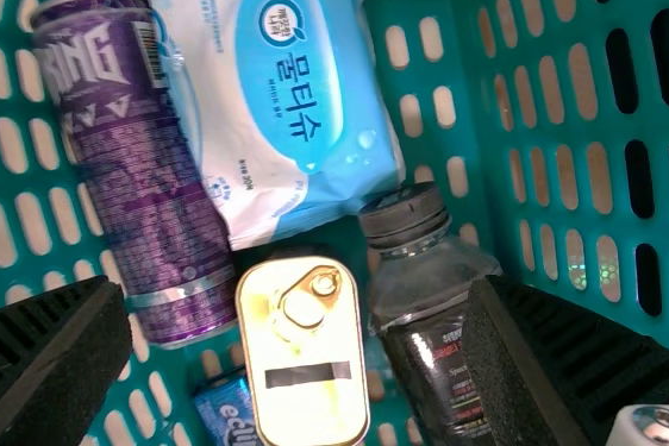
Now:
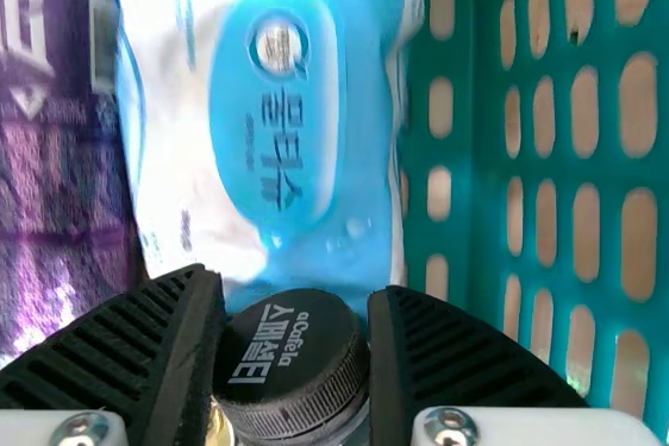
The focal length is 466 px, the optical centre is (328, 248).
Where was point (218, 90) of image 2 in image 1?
[243, 66]
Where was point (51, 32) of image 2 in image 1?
[120, 57]
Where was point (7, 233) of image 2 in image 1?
[133, 203]
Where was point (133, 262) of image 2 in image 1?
[214, 207]
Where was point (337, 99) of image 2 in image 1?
[328, 49]
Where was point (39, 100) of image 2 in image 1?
[126, 106]
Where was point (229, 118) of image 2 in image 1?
[255, 84]
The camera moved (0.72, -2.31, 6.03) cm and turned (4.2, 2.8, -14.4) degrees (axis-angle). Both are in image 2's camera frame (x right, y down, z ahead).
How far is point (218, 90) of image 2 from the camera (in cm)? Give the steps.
Same point in image 1: (243, 66)
Lens distortion: small
With the camera's turn undone = (243, 66) rotated by (-4.2, -2.8, 14.4) degrees = (265, 85)
Parallax in x = 265 - 218 = 47 px
Pixels from centre = 265 - 328 = -63 px
Depth = (focal length · move right - pixels from centre · move ahead) / parallax = (466 · 0.72 - (-63) · 6.03) / 47 = (335.52 - (-379.89)) / 47 = 715.41 / 47 = 15.2 cm
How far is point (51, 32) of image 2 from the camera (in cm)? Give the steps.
Same point in image 1: (120, 57)
Lens distortion: small
With the camera's turn undone = (120, 57) rotated by (-4.2, -2.8, 14.4) degrees = (149, 45)
Parallax in x = 149 - 51 = 98 px
Pixels from centre = 149 - 328 = -179 px
Depth = (focal length · move right - pixels from centre · move ahead) / parallax = (466 · 0.72 - (-179) · 6.03) / 98 = (335.52 - (-1079.37)) / 98 = 1414.89 / 98 = 14.4 cm
